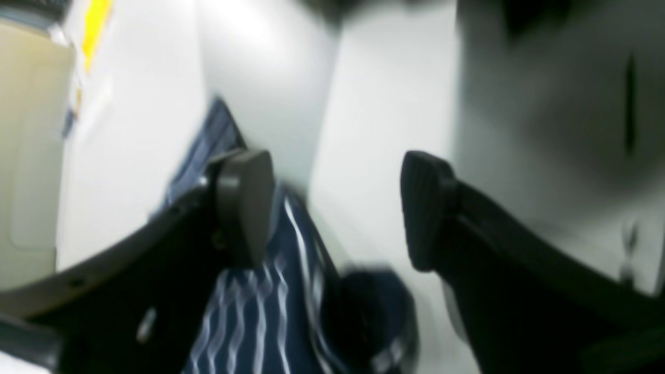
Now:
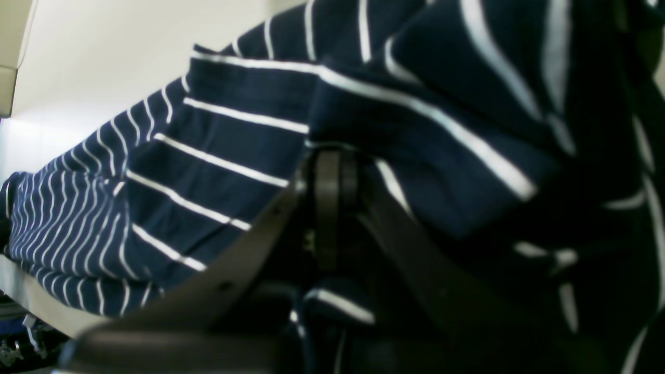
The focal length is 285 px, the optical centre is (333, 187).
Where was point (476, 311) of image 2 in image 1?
on the gripper
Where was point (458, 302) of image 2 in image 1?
on the gripper
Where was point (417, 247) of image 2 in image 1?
on the gripper
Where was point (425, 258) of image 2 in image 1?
on the gripper
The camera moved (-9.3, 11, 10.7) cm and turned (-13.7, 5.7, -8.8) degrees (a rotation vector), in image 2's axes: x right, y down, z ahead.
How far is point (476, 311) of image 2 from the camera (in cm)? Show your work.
Same point in image 1: it moves with the camera, so can't triangulate
Depth ~ 5.3 cm
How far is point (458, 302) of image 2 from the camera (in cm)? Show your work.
Same point in image 1: it moves with the camera, so can't triangulate
Depth ~ 5.5 cm
